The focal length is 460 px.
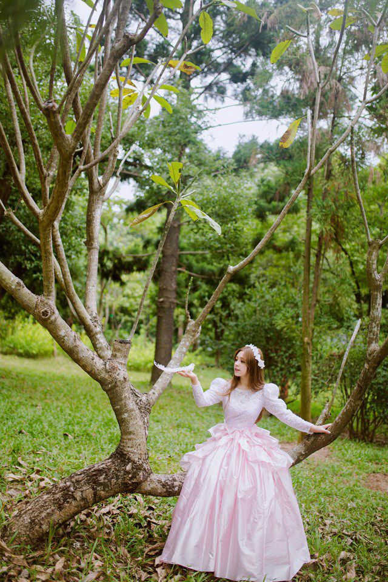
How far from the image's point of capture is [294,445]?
5520 millimetres

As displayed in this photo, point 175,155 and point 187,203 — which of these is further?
point 175,155

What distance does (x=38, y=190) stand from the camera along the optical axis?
576cm

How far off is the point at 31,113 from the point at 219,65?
4550mm

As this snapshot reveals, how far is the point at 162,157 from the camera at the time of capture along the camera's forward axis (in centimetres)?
719

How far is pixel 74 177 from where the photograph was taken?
2.38 m

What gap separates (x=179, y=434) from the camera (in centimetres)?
513

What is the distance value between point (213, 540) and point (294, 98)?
4935 millimetres

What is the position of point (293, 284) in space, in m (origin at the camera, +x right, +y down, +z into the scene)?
(2.14, -0.14, 9.91)

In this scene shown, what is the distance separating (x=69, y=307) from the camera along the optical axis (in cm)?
959

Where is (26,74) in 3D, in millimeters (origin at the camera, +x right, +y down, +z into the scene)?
(-639, -829, 1754)

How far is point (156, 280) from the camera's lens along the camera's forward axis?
10.7m

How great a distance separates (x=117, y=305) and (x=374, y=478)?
11979 millimetres

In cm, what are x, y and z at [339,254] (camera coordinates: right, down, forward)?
(205, -52, 645)

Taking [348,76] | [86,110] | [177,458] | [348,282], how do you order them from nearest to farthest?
[86,110]
[177,458]
[348,76]
[348,282]

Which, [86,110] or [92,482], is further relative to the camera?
[92,482]

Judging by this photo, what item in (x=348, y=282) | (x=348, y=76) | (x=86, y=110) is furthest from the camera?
(x=348, y=282)

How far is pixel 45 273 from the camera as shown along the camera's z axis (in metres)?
2.09

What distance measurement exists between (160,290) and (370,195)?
3.88 m

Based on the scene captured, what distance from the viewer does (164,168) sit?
282 inches

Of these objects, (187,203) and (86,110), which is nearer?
(86,110)

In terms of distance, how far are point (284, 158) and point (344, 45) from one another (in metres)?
1.92

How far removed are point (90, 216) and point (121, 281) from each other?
6826mm
